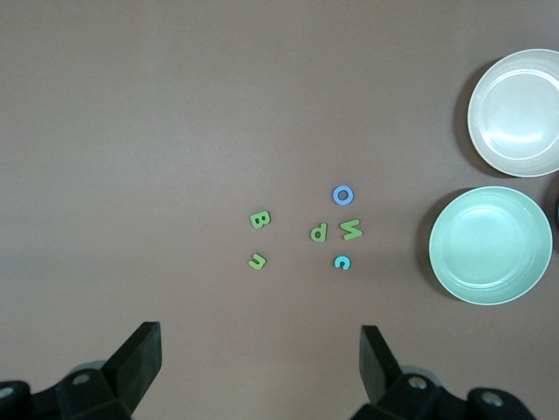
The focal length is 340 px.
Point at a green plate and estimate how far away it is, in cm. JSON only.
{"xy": [492, 241], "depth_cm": 56.8}
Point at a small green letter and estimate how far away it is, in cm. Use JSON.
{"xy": [258, 219], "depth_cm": 58.6}
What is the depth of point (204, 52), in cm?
56.6
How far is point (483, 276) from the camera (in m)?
0.573
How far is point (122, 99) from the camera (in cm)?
57.9
